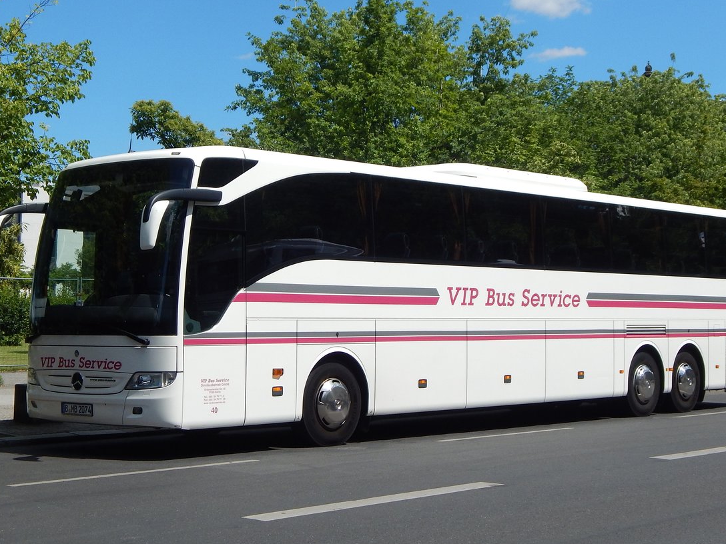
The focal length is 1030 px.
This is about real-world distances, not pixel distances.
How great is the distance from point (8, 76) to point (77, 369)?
451 inches

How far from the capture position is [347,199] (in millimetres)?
13129

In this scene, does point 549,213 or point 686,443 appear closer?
point 686,443

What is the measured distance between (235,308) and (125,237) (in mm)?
1483

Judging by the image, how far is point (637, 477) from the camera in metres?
10.2

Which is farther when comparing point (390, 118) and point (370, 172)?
point (390, 118)

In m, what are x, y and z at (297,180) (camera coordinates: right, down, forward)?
(-0.79, -1.12, 12.57)

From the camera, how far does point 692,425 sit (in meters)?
16.0

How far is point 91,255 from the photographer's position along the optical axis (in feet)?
39.2

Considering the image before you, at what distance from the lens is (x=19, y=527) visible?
7.57 meters

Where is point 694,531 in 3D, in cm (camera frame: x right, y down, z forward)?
(243, 190, 750)

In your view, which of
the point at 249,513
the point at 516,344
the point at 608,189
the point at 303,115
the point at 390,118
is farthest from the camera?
the point at 608,189

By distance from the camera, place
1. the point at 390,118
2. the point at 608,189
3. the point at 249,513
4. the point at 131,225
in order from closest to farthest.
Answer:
the point at 249,513
the point at 131,225
the point at 390,118
the point at 608,189

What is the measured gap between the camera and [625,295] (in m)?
17.5

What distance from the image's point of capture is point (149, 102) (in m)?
72.8

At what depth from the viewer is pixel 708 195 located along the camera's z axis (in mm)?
43241

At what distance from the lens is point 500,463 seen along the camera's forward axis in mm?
11294

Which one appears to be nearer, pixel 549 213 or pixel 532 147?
pixel 549 213

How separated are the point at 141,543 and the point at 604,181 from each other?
40.6 m

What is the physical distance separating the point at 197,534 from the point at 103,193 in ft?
19.5

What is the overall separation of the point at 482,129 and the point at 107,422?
27.2 m

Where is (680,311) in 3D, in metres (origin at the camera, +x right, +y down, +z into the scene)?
(5.80, 0.73, 18.76)

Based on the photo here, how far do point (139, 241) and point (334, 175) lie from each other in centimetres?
301
